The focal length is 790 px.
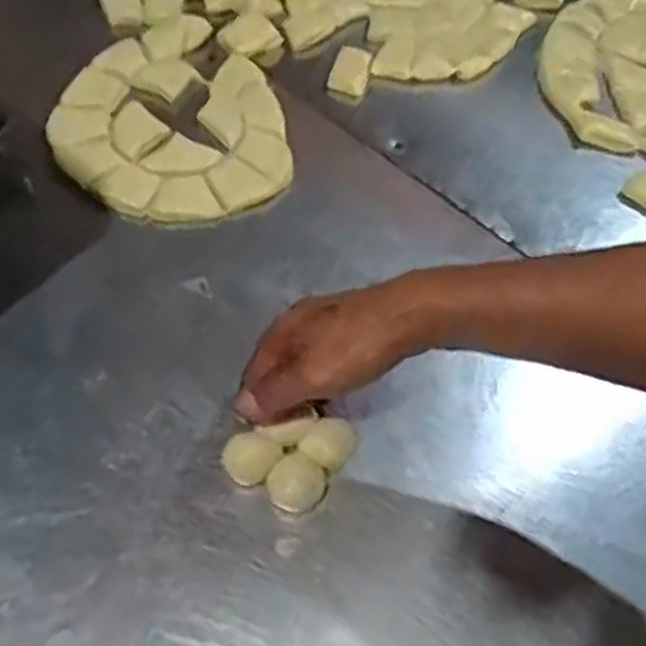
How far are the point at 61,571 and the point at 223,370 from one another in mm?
157

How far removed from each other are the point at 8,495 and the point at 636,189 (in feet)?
1.702

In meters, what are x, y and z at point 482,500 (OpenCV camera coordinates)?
(0.099, 0.111, 0.502)

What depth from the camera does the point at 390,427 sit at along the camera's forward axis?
1.708ft

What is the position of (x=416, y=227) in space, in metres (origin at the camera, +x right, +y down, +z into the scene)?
(0.073, -0.076, 0.619)

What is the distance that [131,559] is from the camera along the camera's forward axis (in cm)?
47.3

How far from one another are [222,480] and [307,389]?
0.111 m

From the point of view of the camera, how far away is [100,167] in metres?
0.602

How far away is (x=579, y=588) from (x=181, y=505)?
24.4 centimetres

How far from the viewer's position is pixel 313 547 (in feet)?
1.575

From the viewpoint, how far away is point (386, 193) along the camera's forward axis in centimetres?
63.7

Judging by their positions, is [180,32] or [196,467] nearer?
[196,467]

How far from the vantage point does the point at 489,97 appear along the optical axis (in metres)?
0.679

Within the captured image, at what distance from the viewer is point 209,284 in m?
0.571

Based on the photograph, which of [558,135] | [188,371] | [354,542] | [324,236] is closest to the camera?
[354,542]

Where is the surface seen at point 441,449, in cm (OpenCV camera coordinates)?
(7.6, 8.2, 51.7)

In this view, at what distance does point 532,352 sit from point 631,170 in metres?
0.317

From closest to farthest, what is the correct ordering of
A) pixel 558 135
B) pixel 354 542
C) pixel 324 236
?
pixel 354 542 < pixel 324 236 < pixel 558 135

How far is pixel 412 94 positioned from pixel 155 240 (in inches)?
10.53

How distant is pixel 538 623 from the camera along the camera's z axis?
1.526 feet

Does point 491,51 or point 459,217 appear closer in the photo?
point 459,217

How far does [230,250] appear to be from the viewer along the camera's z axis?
0.587 meters

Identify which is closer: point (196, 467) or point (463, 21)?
point (196, 467)
